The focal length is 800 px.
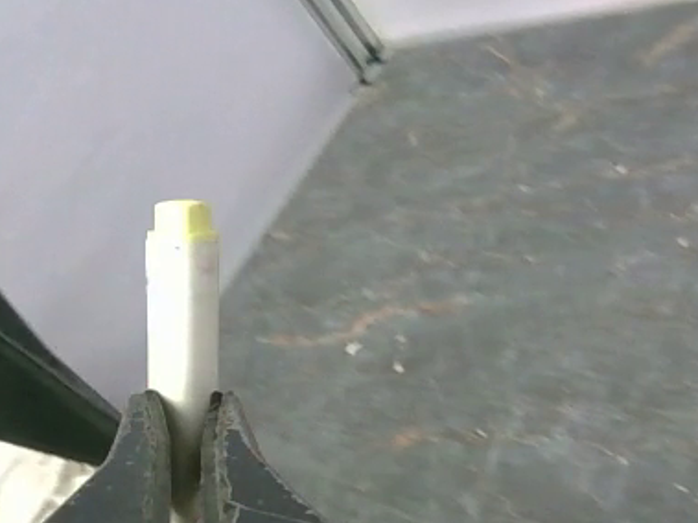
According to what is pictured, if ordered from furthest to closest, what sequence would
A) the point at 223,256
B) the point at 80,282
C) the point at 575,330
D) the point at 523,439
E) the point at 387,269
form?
the point at 223,256
the point at 80,282
the point at 387,269
the point at 575,330
the point at 523,439

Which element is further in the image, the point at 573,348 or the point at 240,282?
the point at 240,282

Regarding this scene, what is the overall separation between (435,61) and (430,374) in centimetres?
34.9

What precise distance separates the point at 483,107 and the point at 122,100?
1.031ft

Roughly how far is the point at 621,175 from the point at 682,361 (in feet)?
0.490

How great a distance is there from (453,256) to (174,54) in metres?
0.348

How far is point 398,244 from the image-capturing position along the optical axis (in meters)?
0.619

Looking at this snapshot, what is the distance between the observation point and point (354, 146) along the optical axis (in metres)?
0.747

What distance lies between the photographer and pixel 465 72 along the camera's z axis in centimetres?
71.7

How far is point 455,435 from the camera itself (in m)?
0.476

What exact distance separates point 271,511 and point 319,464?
0.442m

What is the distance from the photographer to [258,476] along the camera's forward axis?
0.328 ft

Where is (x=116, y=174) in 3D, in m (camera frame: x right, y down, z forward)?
(-0.215, -0.082, 0.720)

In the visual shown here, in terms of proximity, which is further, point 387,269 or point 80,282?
point 80,282

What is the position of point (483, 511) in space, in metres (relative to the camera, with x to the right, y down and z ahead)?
(0.070, 0.133, 0.434)

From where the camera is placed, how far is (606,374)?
1.479 feet

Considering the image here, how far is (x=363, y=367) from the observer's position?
0.556 meters

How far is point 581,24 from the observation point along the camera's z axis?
66.9 centimetres

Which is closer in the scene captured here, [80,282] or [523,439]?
[523,439]

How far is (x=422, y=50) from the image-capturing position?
782 mm

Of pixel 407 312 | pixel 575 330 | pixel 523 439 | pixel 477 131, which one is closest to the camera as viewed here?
pixel 523 439

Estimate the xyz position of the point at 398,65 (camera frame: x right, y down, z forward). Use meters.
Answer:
(0.043, -0.185, 0.793)

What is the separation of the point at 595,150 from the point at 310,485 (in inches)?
11.37
